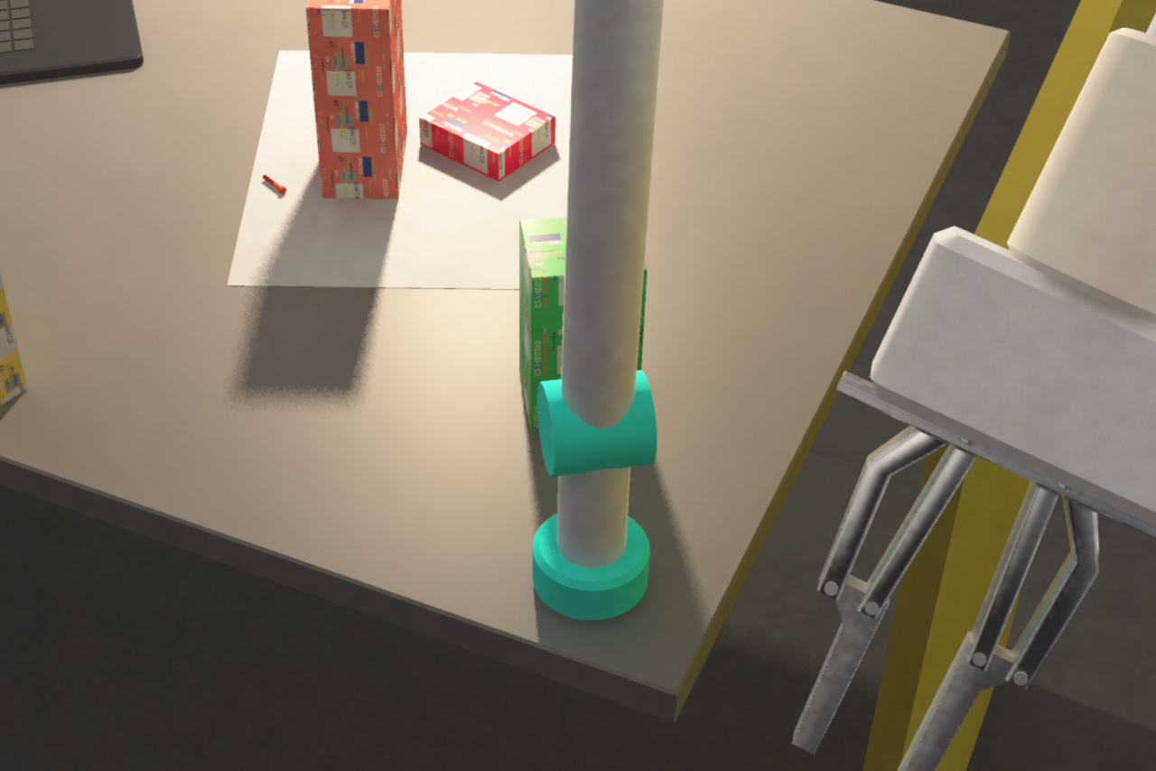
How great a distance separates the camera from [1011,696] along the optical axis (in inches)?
87.29

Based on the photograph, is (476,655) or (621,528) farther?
(476,655)

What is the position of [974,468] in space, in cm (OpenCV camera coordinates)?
(20.4, 4.3, 93.9)

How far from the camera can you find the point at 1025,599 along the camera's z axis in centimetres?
233.8

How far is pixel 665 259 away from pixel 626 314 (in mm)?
437

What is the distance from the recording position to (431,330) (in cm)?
135.7

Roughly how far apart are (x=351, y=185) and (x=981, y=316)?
0.954m

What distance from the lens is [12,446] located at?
1.253 metres

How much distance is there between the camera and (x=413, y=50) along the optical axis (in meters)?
1.657

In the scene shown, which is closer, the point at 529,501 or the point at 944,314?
the point at 944,314

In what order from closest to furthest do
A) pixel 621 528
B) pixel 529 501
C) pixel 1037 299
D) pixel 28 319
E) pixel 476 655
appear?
pixel 1037 299 → pixel 621 528 → pixel 529 501 → pixel 28 319 → pixel 476 655

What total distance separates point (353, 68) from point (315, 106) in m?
0.048

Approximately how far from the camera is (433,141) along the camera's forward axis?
5.011 feet

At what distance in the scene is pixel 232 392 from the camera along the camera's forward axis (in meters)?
1.300

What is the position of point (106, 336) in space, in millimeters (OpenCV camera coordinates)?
(-348, -36, 1344)

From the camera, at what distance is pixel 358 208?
147.1 centimetres

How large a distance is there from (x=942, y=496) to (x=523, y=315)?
2.226 feet
